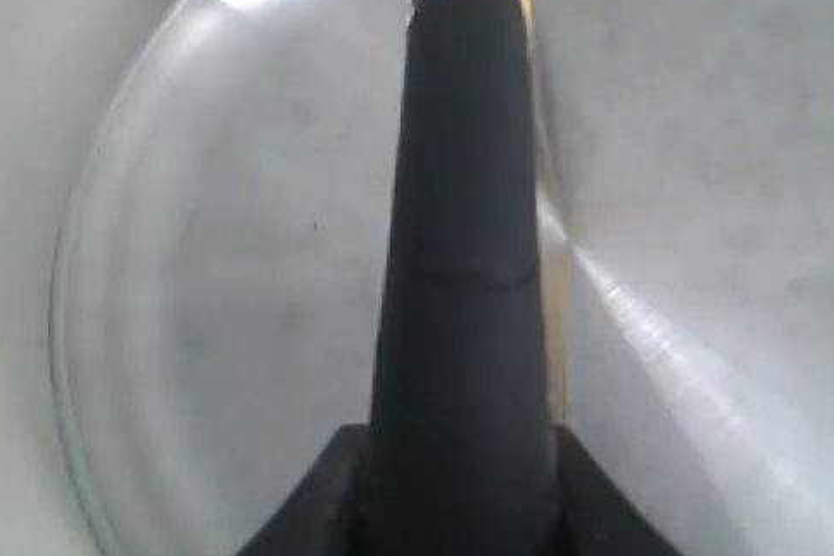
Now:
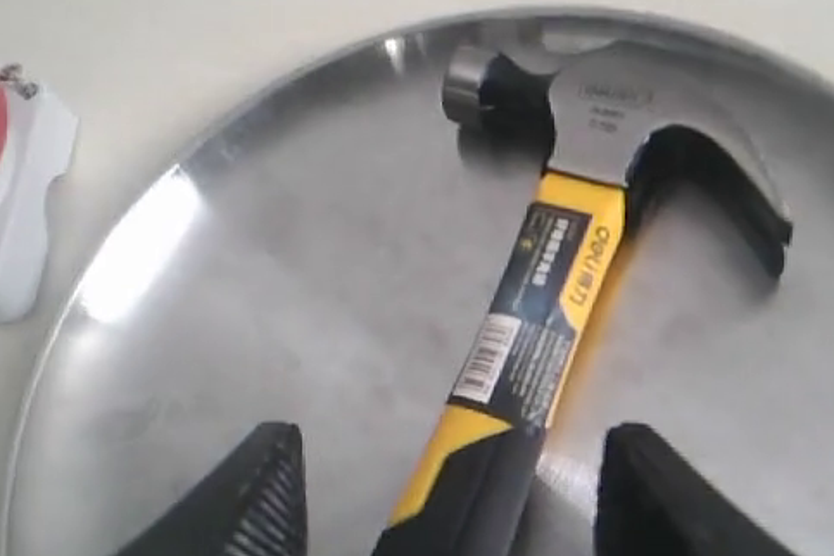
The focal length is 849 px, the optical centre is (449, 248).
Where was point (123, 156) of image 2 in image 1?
out of view
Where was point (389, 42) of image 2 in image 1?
out of view
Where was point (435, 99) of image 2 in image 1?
out of view
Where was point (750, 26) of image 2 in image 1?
out of view
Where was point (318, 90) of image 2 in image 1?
out of view
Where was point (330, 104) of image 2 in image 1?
out of view
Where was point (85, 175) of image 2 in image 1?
out of view
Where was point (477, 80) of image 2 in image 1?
out of view
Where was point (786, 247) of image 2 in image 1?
out of view
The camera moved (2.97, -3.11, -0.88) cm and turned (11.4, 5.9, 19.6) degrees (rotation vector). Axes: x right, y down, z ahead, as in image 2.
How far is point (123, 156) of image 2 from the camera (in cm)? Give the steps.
In image 1: out of view, so can't triangulate
Estimated depth ≈ 29.8 cm
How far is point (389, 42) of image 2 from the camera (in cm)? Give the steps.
In image 1: out of view, so can't triangulate
Estimated depth ≈ 28.0 cm
